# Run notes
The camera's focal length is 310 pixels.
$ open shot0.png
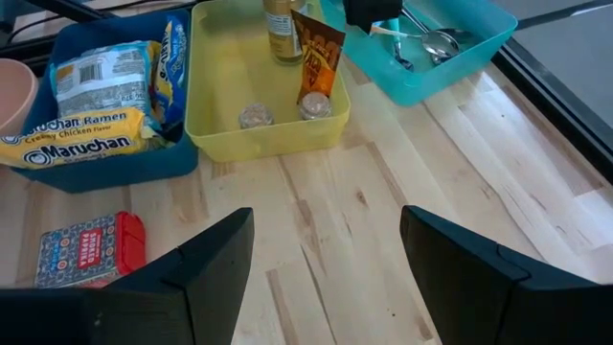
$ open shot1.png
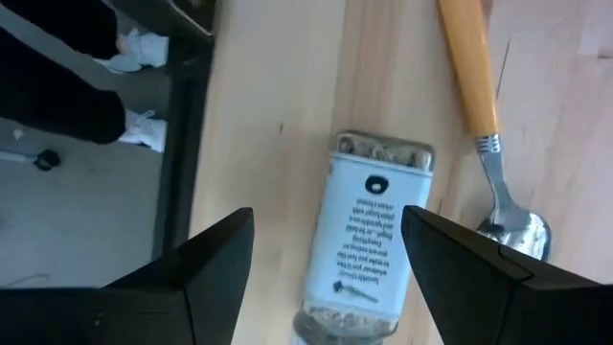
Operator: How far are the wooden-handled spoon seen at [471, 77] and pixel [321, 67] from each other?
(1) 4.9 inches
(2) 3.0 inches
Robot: 2
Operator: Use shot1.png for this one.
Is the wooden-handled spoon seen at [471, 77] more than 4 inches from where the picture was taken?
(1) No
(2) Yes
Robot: 2
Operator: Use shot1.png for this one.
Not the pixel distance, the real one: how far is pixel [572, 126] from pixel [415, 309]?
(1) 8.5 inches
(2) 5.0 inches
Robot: 2
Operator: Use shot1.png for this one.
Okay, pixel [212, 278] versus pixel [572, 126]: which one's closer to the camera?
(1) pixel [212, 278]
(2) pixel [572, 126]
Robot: 1
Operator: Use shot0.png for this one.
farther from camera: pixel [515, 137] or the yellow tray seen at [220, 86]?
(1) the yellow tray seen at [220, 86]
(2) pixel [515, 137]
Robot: 1
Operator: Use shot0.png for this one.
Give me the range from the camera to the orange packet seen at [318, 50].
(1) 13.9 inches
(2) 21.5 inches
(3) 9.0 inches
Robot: 1
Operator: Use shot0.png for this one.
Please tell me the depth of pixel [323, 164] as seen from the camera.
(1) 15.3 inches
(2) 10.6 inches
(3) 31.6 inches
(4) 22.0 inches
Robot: 1
